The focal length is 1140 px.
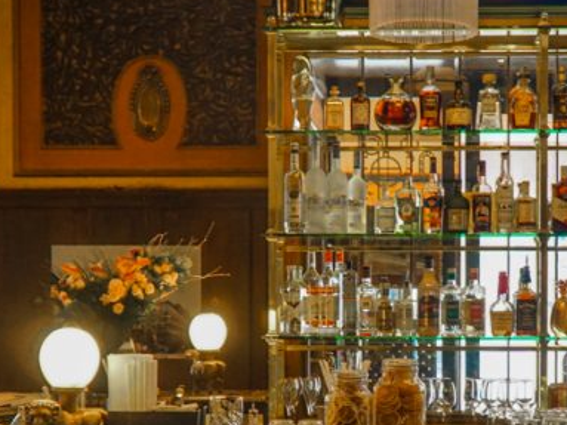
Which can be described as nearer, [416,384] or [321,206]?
[416,384]

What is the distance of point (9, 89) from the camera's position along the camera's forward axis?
573 centimetres

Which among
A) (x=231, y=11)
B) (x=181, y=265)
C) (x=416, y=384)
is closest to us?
(x=416, y=384)

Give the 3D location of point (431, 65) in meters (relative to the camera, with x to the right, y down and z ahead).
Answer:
(0.63, -0.62, 4.89)

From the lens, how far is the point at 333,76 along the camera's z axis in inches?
196

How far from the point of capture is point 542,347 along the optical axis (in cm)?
430

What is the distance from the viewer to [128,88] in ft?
18.5

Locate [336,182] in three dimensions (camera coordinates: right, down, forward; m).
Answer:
(0.21, -0.11, 4.41)

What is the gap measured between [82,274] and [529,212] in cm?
171

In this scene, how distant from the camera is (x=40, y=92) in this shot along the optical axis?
18.7 ft

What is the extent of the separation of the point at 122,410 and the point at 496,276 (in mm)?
1994

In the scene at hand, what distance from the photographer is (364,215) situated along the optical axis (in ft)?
14.5

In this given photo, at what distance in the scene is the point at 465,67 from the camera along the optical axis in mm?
4937

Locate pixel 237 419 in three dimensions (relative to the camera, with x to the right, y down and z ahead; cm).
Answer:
(-13, 59, 326)

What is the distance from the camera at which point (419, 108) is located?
4.42 meters

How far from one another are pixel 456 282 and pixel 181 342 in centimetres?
148

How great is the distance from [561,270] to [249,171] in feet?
5.26

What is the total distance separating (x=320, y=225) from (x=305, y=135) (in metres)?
0.36

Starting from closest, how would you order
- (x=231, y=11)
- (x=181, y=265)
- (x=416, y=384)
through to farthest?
(x=416, y=384) < (x=181, y=265) < (x=231, y=11)

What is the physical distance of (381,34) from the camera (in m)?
3.21

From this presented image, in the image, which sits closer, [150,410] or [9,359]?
[150,410]

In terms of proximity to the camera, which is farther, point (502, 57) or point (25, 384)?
point (25, 384)

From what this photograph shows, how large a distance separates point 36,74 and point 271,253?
1.78 meters
